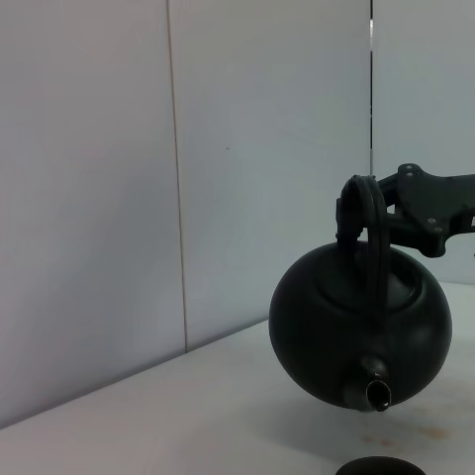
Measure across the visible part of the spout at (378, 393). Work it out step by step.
Actual size ~ 1.7 cm
Endpoints: (378, 379), (378, 410)
Apparent size = 410 - 379 = 31 px
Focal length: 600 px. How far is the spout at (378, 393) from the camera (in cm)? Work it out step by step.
Distance = focal length * actual size / apparent size = 600 * 1.7 / 31 = 32.9 cm
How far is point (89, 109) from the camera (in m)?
0.53
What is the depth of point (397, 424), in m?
0.46
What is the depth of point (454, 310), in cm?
77.1
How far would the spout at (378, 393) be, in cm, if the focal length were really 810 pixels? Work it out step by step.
Distance = focal length * actual size / apparent size = 810 * 1.7 / 31 = 44.4 cm
